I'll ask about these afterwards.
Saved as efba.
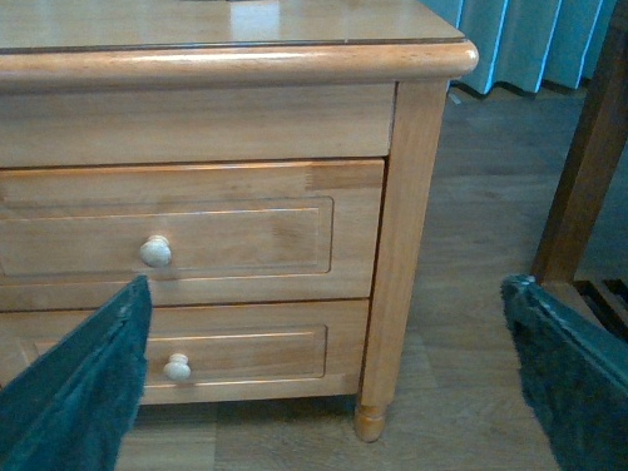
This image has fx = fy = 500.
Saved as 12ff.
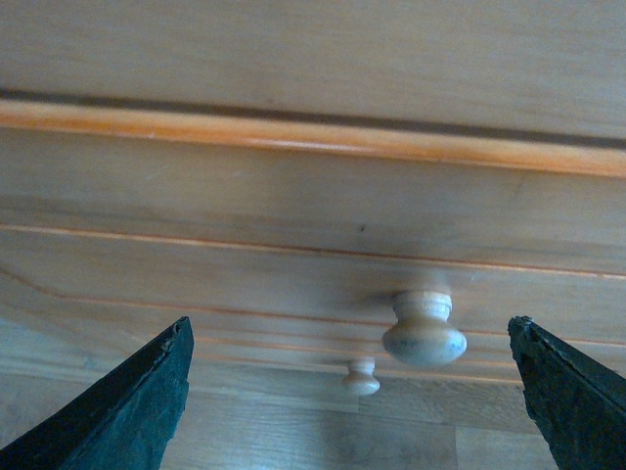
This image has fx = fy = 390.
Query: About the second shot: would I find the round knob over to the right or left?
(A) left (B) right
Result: B
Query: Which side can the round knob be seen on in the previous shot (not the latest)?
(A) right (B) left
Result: B
